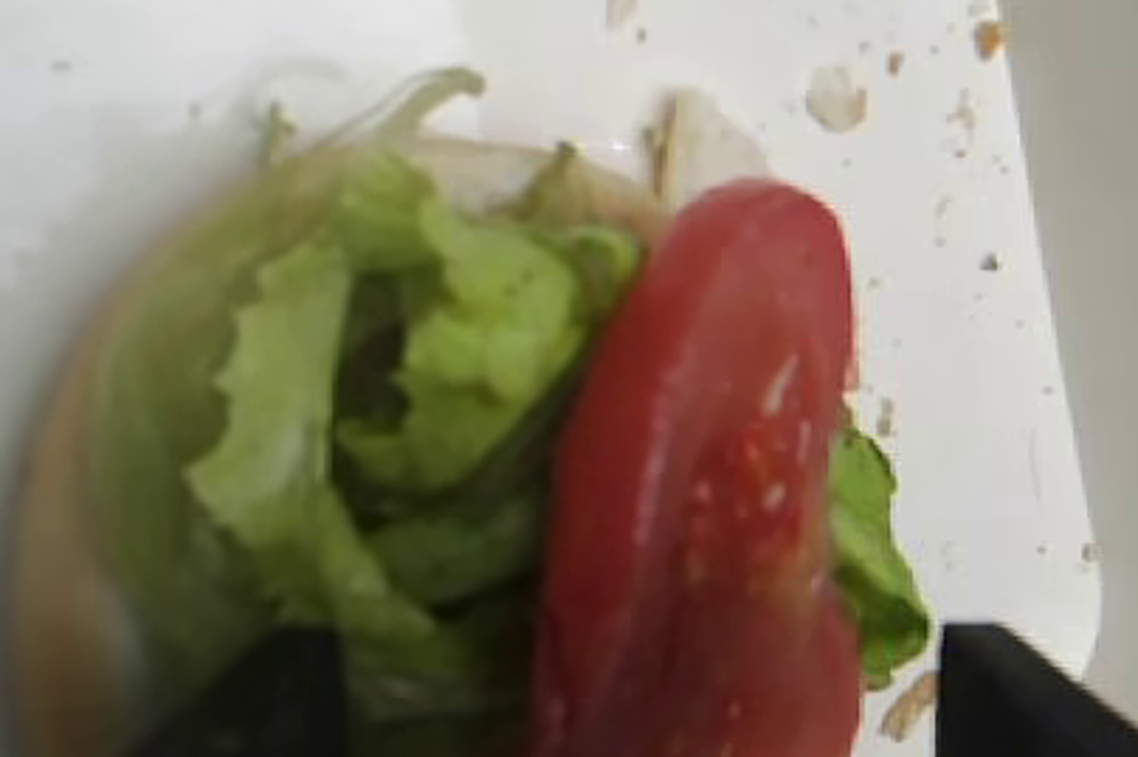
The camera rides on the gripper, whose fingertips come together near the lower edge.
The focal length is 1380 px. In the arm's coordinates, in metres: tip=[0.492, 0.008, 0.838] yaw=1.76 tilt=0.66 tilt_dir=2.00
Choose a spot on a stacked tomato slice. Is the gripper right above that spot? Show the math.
Stacked tomato slice: at (691, 572)
Where the gripper would land: (632, 717)
Gap right in the image ≈ 0.008 m
Gap up in the image ≈ 0.012 m
Image right, in the arm's axes = (cos(yaw), sin(yaw)) = (cos(1.76), sin(1.76)) = (-0.188, 0.982)
Image up, in the arm's axes = (-sin(yaw), cos(yaw)) = (-0.982, -0.188)
Move = gap right × image right + gap up × image up = 0.008 × (-0.188, 0.982) + 0.012 × (-0.982, -0.188) = (-0.013, 0.006) m
Goal = tip + move = (0.492, 0.008) + (-0.013, 0.006) = (0.479, 0.014) m
Distance to move = √((-0.013)² + 0.006²) = 0.014 m
Lined up (within 0.02 m)? 0.014 < 0.02, so yes
